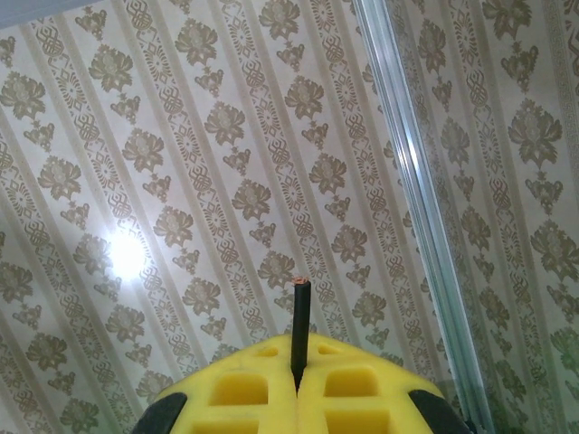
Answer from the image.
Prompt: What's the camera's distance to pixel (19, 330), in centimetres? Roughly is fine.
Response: I'd estimate 60 cm.

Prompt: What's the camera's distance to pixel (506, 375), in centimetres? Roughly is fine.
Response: I'd estimate 58 cm.

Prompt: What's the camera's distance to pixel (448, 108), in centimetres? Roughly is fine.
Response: I'd estimate 49 cm.

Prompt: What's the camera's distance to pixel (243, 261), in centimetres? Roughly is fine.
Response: I'd estimate 63 cm.

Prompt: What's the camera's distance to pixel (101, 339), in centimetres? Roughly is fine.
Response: I'd estimate 62 cm.

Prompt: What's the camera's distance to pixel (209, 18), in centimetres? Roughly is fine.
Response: I'd estimate 56 cm.

